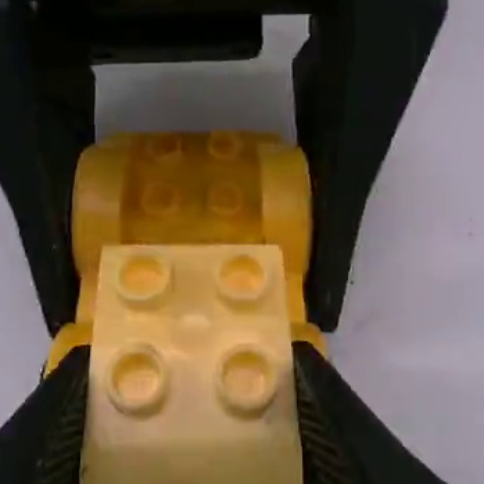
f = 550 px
vertical offset, wrist-cam image, gripper line to the car seen at (196, 200)
12 mm up.
how much further forward from the jaw tips to the car seen at (196, 200)
Still 42 mm.
my fingertips and the block seen at (193, 427), less than 30 mm apart? Reply YES or NO.
YES
